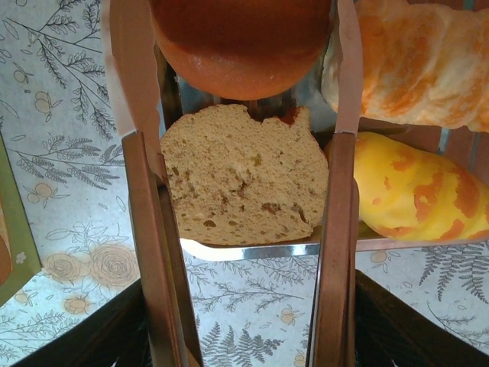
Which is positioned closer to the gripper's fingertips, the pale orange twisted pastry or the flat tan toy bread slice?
The flat tan toy bread slice
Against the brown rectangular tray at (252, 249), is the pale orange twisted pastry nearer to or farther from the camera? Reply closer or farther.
Closer
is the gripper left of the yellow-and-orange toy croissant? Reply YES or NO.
YES
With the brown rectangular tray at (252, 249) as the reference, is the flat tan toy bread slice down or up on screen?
Up
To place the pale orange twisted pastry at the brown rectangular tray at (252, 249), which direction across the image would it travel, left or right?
Left
